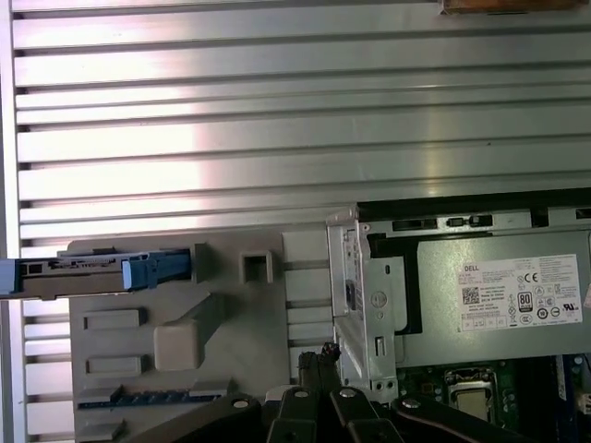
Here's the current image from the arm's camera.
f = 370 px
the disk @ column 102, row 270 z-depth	22.0 centimeters
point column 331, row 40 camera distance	38.3 centimeters
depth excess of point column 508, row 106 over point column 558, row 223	17.2 centimeters
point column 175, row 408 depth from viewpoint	35.9 centimeters
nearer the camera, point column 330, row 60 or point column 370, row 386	point column 370, row 386
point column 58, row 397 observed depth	36.7 centimeters
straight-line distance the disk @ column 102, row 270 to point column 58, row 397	24.1 centimeters
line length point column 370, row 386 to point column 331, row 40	33.7 centimeters
